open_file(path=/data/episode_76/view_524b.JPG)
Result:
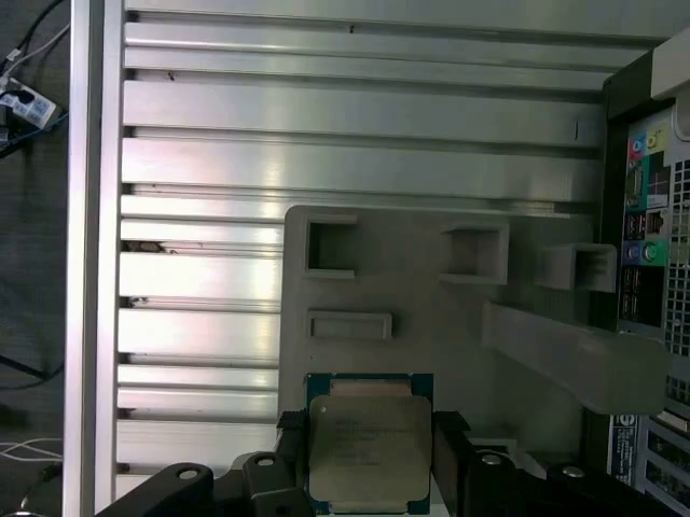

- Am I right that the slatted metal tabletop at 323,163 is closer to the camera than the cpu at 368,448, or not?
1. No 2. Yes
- 1
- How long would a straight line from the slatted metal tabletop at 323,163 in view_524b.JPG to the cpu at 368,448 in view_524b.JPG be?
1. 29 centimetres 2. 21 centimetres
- 2
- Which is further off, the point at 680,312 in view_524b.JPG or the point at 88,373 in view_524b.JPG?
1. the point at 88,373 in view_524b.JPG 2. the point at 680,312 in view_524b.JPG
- 1
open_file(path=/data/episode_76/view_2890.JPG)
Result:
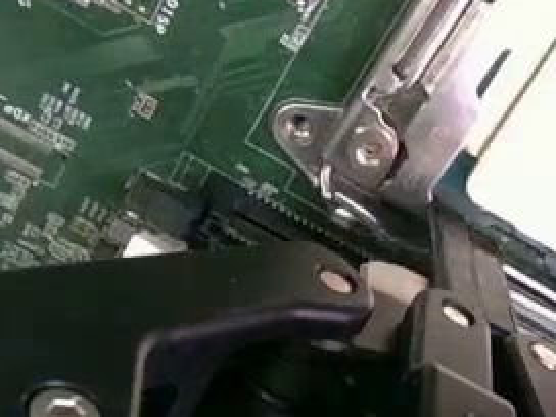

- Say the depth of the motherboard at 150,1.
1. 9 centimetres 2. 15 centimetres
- 2
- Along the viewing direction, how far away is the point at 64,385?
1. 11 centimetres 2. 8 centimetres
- 2
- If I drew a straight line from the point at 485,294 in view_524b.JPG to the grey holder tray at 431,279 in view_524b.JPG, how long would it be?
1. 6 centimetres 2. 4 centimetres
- 2
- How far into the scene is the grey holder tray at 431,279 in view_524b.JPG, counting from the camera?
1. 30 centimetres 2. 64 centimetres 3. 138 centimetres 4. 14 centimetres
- 1
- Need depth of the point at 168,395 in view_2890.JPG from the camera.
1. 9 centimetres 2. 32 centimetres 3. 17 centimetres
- 1
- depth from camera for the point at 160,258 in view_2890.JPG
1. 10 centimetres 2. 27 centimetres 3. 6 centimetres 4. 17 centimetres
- 1
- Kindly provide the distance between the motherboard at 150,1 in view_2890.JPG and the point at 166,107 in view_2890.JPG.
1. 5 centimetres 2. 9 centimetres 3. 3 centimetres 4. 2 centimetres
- 4
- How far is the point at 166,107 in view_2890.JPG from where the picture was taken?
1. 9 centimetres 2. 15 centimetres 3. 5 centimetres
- 2
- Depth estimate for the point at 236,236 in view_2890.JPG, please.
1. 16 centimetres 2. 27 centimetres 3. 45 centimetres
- 1
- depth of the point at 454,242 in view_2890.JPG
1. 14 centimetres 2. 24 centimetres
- 1
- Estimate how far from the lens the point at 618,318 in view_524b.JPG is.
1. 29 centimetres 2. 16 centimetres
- 1
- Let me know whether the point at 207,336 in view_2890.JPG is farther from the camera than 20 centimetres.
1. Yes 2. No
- 2
